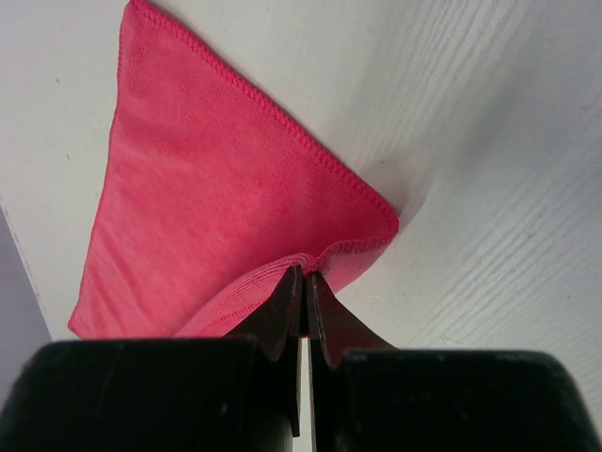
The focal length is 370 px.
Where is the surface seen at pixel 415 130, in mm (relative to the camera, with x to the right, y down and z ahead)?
(47, -45, 163)

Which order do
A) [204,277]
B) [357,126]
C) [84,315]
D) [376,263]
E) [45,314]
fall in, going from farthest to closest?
[45,314], [84,315], [204,277], [376,263], [357,126]

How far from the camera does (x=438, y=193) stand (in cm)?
17.1

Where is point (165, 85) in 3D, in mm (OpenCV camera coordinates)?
(-88, -90, 225)

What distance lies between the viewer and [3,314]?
2.159ft

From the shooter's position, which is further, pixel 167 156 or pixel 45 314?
pixel 45 314

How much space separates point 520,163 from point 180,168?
0.20 meters

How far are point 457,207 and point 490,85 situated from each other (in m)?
0.05

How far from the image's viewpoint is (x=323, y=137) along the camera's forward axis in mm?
189

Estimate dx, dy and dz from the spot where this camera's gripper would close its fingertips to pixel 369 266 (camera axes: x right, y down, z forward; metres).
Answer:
(0.035, 0.001, 0.055)

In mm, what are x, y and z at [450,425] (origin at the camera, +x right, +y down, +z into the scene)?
(11, 16, 30)

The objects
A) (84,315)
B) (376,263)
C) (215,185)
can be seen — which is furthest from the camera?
(84,315)

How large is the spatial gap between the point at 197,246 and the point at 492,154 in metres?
0.22

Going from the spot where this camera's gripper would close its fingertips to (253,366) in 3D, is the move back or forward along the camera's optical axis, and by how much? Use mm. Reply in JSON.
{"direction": "back", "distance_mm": 110}

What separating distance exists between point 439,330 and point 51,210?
434mm

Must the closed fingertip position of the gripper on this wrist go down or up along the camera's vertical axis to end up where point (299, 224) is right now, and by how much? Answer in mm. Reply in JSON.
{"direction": "up", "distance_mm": 22}

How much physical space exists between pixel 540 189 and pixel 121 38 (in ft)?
0.80

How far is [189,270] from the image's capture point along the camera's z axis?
12.31 inches

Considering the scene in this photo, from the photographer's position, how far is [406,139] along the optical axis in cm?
16.7

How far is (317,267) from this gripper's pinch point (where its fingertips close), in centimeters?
0.6

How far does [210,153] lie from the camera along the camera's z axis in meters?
0.23

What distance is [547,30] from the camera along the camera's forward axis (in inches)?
4.86

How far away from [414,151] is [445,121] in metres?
0.02

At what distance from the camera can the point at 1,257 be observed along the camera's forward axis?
590 millimetres

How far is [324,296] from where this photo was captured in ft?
0.37

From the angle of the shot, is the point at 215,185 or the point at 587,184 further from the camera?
the point at 215,185

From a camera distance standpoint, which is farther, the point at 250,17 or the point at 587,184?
the point at 250,17
